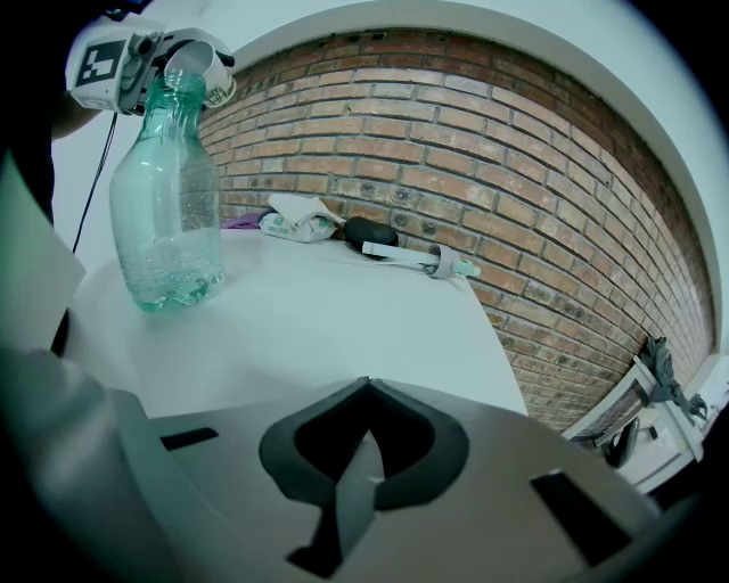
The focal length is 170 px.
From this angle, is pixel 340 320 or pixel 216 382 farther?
pixel 340 320

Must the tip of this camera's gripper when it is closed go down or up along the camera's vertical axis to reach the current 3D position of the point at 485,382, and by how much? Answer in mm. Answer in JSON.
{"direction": "down", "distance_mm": 29}

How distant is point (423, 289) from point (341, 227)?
0.299m

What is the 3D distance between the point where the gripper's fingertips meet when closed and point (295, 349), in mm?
61

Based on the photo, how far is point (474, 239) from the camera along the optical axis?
386mm

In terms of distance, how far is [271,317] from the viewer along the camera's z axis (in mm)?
159

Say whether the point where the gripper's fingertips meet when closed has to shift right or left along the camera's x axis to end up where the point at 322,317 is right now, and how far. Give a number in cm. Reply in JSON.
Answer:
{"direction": "left", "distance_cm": 4.1}

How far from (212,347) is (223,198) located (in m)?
0.850

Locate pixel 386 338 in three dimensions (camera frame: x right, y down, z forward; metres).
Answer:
(0.018, 0.043, 0.166)

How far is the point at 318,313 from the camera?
0.587 ft

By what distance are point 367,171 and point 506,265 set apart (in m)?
0.449

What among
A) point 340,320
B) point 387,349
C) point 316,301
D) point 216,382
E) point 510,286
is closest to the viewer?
point 216,382

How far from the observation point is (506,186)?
306mm

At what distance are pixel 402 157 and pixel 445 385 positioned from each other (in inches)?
19.01

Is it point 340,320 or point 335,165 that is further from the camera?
point 335,165

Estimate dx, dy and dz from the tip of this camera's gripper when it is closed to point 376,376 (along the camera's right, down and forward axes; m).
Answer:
(0.014, 0.015, 0.029)

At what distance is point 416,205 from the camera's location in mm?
399

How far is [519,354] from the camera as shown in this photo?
1.504 feet

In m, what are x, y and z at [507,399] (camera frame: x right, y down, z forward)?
(0.128, 0.095, 0.117)

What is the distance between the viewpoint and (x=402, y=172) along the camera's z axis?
37.4cm

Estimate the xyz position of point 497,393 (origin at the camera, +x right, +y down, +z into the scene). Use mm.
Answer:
(120, 91, 124)

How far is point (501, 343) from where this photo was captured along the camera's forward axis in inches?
18.28

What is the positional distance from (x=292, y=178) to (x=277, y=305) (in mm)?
504

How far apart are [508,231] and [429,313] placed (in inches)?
13.94

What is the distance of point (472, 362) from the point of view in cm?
15.4

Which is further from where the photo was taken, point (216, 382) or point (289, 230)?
point (289, 230)

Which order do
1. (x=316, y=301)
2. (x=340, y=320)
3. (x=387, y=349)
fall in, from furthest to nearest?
(x=316, y=301) > (x=340, y=320) > (x=387, y=349)
